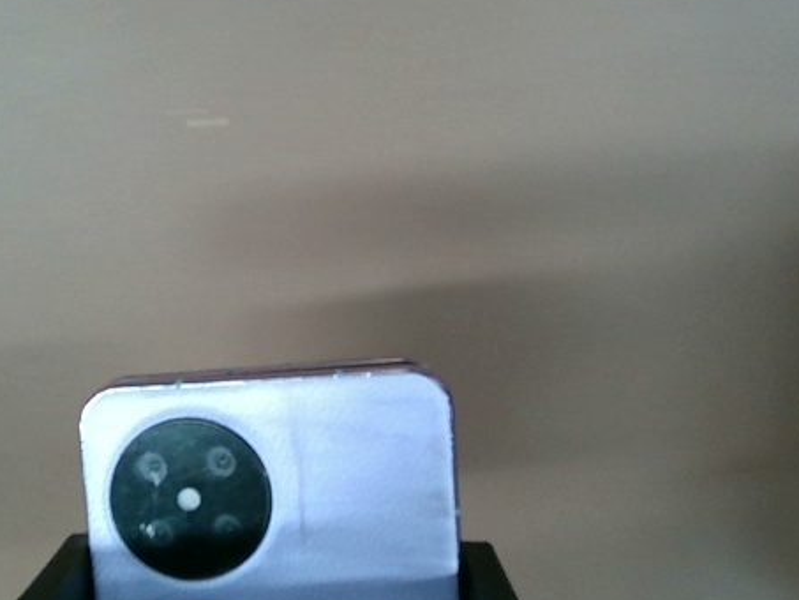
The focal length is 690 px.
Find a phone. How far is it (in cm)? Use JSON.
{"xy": [276, 505], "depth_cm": 13.2}
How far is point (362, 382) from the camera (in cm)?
13.3
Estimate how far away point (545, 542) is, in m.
0.350
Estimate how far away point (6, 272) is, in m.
0.286
